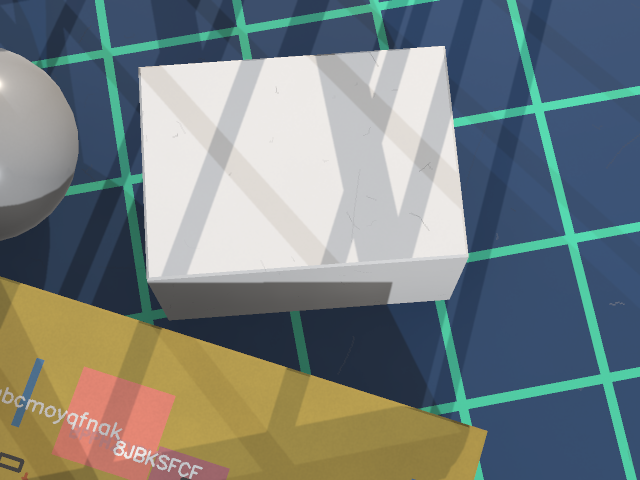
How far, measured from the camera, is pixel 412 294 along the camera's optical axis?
1.402 ft

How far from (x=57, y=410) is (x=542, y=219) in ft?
0.618

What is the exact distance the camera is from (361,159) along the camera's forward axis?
0.391 metres

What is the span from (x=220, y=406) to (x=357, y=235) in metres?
0.068

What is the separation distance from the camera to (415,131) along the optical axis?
39.4cm

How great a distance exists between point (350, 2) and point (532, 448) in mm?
179

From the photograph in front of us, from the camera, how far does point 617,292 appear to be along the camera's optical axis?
44.1cm

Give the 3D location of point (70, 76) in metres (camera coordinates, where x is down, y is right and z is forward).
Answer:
(-0.061, -0.093, 0.463)

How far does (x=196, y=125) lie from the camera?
0.394 metres

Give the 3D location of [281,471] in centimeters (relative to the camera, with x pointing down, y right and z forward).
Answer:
(6.6, -1.1, 35.6)

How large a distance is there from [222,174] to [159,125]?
0.026 meters

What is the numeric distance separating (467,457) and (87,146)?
188mm

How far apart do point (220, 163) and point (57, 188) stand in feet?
0.198

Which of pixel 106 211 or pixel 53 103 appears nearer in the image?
pixel 53 103

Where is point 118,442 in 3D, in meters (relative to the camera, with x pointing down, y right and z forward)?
(0.058, -0.058, 0.359)

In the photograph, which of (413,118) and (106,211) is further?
(106,211)

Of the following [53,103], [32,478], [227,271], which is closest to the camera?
[32,478]

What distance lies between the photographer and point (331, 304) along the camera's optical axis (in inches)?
17.04

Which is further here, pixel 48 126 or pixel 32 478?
pixel 48 126

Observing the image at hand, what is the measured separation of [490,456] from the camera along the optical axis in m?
0.426

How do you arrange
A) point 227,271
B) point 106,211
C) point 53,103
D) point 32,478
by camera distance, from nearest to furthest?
point 32,478 < point 227,271 < point 53,103 < point 106,211

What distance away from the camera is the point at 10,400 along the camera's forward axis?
1.187 ft

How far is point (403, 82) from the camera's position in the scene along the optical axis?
0.398m
